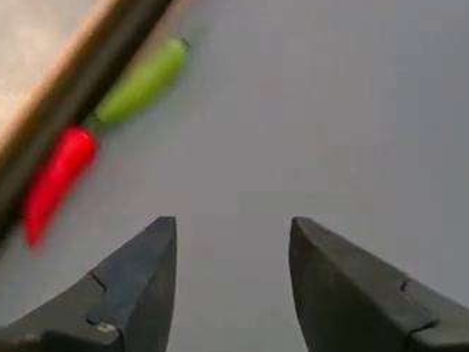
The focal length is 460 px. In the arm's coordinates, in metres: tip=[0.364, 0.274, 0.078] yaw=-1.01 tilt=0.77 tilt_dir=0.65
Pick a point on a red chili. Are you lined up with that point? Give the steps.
Red chili: pixel (59, 181)
Spot straight below the gripper: (241, 288)
Gap right in the picture ≈ -0.075 m
Gap up in the picture ≈ 0.044 m
Picture right, in the arm's axes = (cos(yaw), sin(yaw)) = (cos(-1.01), sin(-1.01)) = (0.532, -0.847)
Picture up, in the arm's axes = (-sin(yaw), cos(yaw)) = (0.847, 0.532)
Move = gap right · picture right + gap up · picture up = -0.075 · (0.532, -0.847) + 0.044 · (0.847, 0.532) = (-0.003, 0.087) m
New position = tip + move = (0.364, 0.274) + (-0.003, 0.087) = (0.361, 0.361) m
Distance to move = √((-0.003)² + 0.087²) = 0.087 m
Lined up (within 0.02 m)? 0.087 ≥ 0.02, so no
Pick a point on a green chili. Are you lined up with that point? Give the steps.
Green chili: pixel (144, 81)
Spot straight below the gripper: (241, 288)
Gap right in the picture ≈ -0.040 m
Gap up in the picture ≈ 0.091 m
Picture right, in the arm's axes = (cos(yaw), sin(yaw)) = (cos(-1.01), sin(-1.01)) = (0.532, -0.847)
Picture up, in the arm's axes = (-sin(yaw), cos(yaw)) = (0.847, 0.532)
Move = gap right · picture right + gap up · picture up = -0.040 · (0.532, -0.847) + 0.091 · (0.847, 0.532) = (0.056, 0.082) m
New position = tip + move = (0.364, 0.274) + (0.056, 0.082) = (0.420, 0.356) m
Distance to move = √(0.056² + 0.082²) = 0.099 m
Lined up (within 0.02 m)? 0.099 ≥ 0.02, so no
